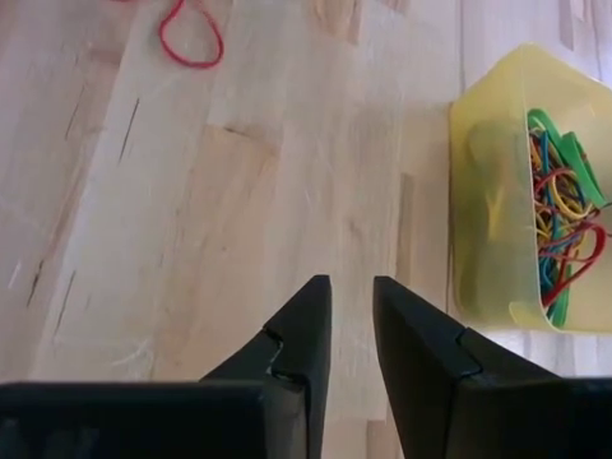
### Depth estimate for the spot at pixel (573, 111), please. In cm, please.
31.8 cm

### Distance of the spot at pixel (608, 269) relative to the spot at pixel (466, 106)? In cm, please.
15.8 cm

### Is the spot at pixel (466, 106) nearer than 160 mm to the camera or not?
No

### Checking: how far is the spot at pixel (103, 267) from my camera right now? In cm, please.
18.6 cm

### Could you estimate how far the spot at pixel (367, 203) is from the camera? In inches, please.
10.2 in

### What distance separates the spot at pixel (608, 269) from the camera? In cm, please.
29.2 cm

